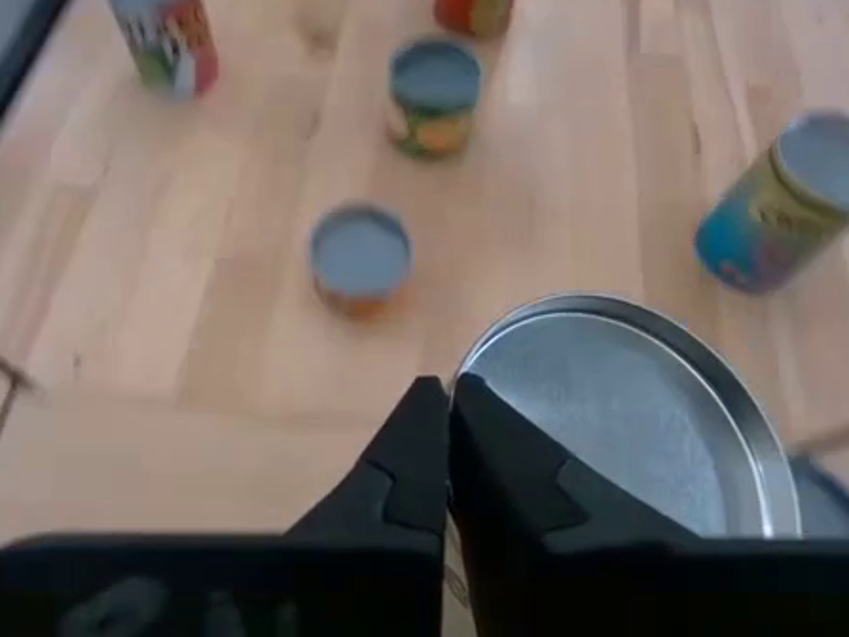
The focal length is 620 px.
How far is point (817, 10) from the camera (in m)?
0.537
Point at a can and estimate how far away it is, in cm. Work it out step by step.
Position in the image: (825, 179)
Edge pixels: (760, 155), (827, 243)
Span in the image = sqrt((827 - 760)**2 + (243 - 155)**2) = 111 px
Actual span ~ 6.1 cm
Distance from the camera = focal length * actual span / span in the image = 620 * 6.1 / 111 = 34.1 cm
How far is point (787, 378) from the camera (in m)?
0.376
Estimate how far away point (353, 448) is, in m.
0.301
